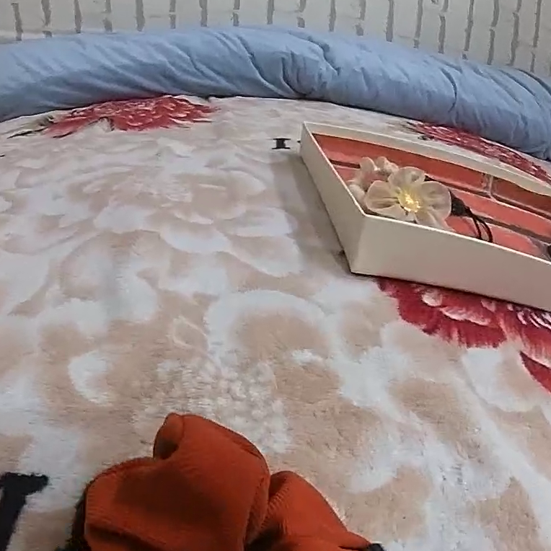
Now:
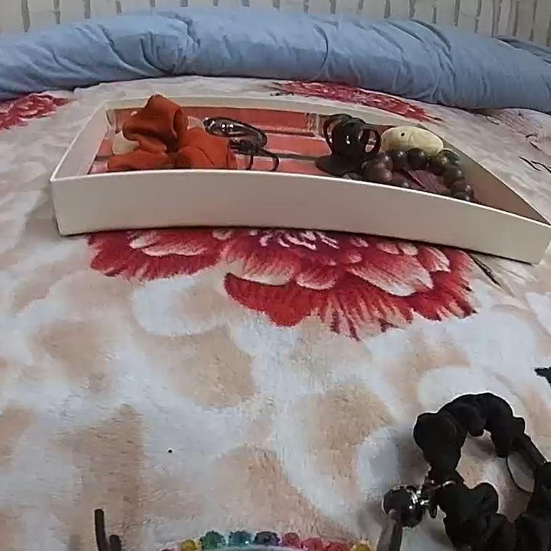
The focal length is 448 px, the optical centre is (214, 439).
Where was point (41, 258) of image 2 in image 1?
[339, 294]
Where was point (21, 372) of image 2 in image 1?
[399, 430]
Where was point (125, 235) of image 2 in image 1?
[411, 287]
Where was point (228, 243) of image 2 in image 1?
[499, 316]
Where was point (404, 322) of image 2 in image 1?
out of view
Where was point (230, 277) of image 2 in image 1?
[523, 356]
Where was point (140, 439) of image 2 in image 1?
[533, 512]
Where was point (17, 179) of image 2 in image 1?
[237, 189]
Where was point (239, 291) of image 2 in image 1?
[536, 372]
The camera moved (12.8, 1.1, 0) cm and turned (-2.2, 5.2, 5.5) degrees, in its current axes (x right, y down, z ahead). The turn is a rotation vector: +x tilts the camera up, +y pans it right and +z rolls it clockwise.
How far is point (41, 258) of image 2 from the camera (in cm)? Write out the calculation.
In image 1: (339, 294)
Lens distortion: too large to triangulate
Depth by eye ≈ 20.9 cm
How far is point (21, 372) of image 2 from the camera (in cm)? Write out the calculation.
In image 1: (399, 430)
Lens distortion: too large to triangulate
Depth by eye ≈ 16.1 cm
